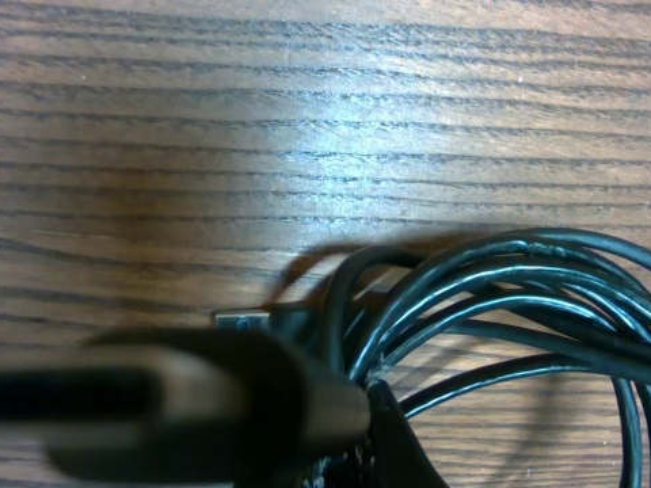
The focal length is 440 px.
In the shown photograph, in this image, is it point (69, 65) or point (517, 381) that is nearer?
point (69, 65)

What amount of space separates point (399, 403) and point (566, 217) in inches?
2.90

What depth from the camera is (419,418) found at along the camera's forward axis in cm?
12.5

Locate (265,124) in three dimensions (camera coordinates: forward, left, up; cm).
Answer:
(10.7, 1.4, 2.9)

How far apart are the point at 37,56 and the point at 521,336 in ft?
0.434

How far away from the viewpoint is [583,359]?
11.0 centimetres

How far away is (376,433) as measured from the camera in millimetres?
67

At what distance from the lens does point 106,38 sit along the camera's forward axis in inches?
3.86

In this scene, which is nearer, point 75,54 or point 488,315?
point 75,54

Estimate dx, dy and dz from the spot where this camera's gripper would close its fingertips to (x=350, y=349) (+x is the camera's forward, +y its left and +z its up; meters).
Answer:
(0.002, 0.000, 0.011)

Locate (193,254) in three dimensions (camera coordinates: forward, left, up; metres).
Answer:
(0.107, 0.031, -0.002)

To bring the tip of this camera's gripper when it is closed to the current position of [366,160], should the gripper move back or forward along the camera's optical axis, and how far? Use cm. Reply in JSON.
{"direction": "forward", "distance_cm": 1.8}

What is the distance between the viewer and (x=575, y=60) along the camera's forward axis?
0.121 metres

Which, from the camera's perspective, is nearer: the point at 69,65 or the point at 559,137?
the point at 69,65

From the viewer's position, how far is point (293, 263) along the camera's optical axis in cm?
11.2

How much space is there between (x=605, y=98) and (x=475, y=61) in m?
0.045

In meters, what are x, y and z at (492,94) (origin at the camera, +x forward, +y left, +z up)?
(0.118, -0.046, 0.041)

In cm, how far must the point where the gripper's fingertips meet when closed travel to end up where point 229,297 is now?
3.9

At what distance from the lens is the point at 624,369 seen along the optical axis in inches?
4.07

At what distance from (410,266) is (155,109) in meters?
0.072

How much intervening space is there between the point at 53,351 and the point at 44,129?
5.0 centimetres

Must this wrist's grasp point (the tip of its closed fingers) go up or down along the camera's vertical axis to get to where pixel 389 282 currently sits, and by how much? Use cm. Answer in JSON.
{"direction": "up", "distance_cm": 2.4}

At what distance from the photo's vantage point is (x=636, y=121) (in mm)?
128

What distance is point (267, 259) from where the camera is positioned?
4.37 inches
